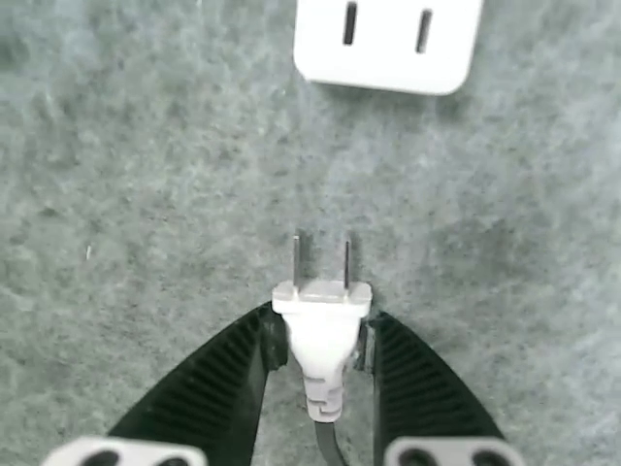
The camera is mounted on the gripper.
(1) Nearer to camera: the outlet socket seen at (386,44), or the white two-prong plug seen at (320,296)?
Solution: The outlet socket.
(2) Nearer to camera: pixel (313,268), or pixel (215,436)?
Solution: Pixel (215,436).
(3) Nearer to camera: pixel (544,320), or pixel (226,48)?
Solution: Pixel (226,48).
(4) Nearer to camera: pixel (354,209), or pixel (59,388)?
Solution: Pixel (354,209).
(5) the depth at pixel (241,149)? A rough figure will do.
Solution: 4 in.
(6) Give the 3D distance separating the outlet socket seen at (386,44) and pixel (215,436). A rough figure will do.
Solution: 3 in.
